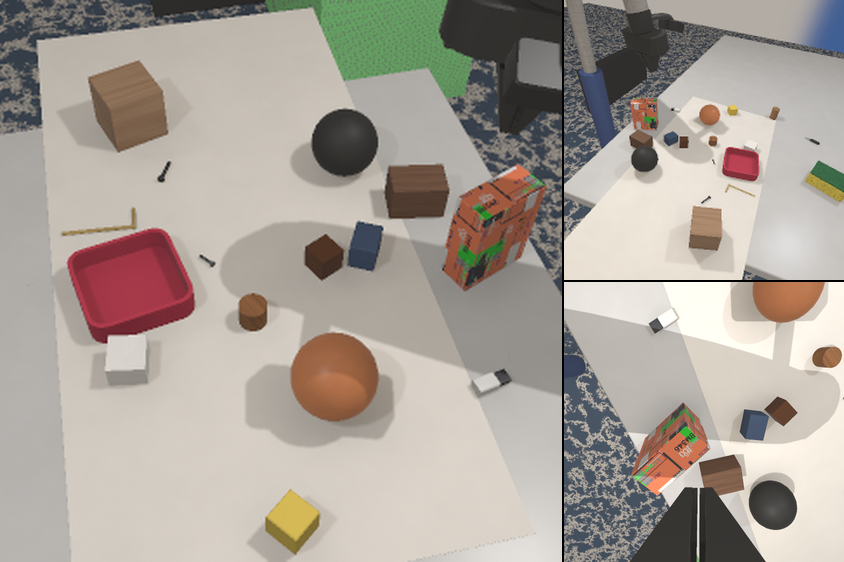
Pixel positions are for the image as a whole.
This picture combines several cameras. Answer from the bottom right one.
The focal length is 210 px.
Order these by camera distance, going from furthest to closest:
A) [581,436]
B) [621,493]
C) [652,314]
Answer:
[621,493] → [581,436] → [652,314]

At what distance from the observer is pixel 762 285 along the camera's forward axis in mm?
203

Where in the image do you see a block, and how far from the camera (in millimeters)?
[754,424], 269 millimeters

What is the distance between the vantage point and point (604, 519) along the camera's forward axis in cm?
117.0

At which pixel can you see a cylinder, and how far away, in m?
(827, 357), 0.260 m

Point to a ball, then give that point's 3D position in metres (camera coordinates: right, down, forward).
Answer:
[785,299], at (0.077, -0.116, 0.197)

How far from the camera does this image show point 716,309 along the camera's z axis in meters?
0.249

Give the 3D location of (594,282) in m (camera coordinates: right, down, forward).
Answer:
(-0.118, -0.151, 0.227)

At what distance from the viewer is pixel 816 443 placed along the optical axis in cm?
32.2

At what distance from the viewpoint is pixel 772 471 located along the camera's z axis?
1.075ft

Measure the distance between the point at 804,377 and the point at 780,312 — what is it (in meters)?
0.110

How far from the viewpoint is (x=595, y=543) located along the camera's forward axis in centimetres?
121.3

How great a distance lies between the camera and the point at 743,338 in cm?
26.2

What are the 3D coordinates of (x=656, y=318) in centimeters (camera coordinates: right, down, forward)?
(-5.4, -11.8, 23.8)

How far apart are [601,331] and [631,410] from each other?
0.098 m

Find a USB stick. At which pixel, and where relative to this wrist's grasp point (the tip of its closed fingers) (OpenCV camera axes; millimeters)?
(663, 320), offset (-43, -153, 133)

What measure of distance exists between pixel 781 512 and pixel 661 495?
1.003 metres

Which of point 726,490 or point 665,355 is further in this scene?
point 726,490

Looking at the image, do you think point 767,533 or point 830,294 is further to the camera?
point 767,533

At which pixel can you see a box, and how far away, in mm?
[670,450], 194 mm

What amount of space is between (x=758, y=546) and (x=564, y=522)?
47.25 inches

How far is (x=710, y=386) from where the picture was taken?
10.85 inches
